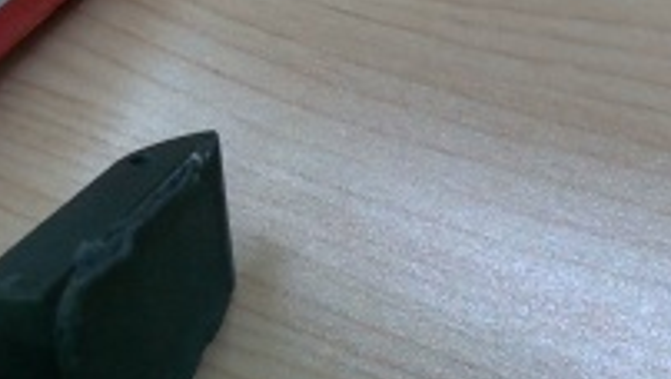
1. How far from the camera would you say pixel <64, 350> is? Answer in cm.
approximately 6.1 centimetres
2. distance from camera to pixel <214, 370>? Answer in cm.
approximately 10.4 centimetres
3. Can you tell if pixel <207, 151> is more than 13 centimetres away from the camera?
no
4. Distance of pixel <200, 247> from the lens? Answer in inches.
approximately 3.3 inches
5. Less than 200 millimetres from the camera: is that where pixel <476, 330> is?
yes
